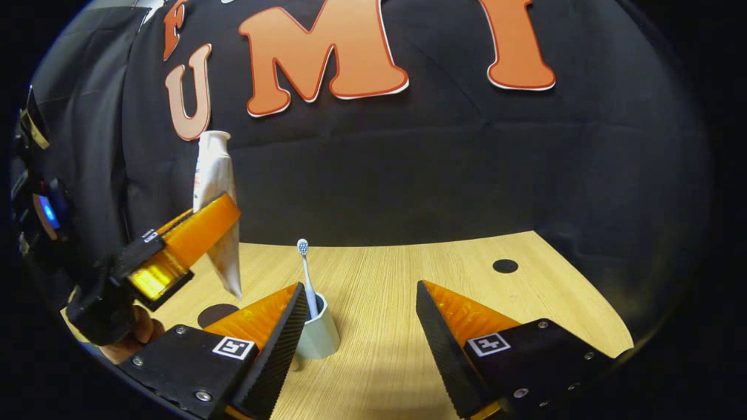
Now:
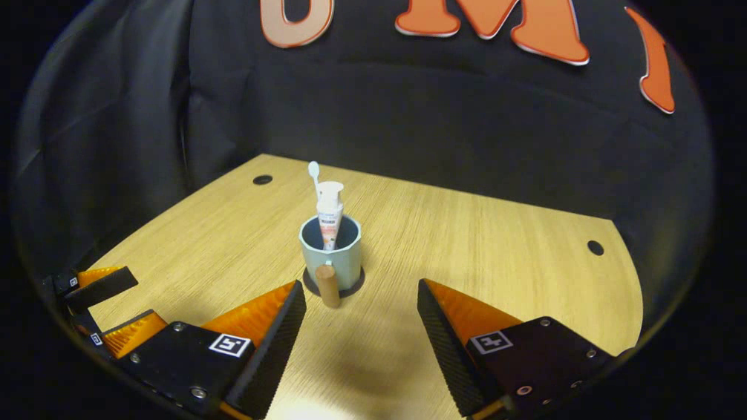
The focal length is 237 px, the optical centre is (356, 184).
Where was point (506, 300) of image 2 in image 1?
hidden
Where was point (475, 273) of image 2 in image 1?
hidden
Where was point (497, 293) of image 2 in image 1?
hidden
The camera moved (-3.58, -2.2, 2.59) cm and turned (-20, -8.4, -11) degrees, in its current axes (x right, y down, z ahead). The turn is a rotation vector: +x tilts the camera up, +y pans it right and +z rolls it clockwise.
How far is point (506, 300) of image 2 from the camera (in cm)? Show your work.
Match in image 1: hidden, so can't triangulate
Estimated depth ≈ 24.3 cm
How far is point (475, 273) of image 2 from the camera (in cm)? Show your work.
Match in image 1: hidden, so can't triangulate
Estimated depth ≈ 29.8 cm
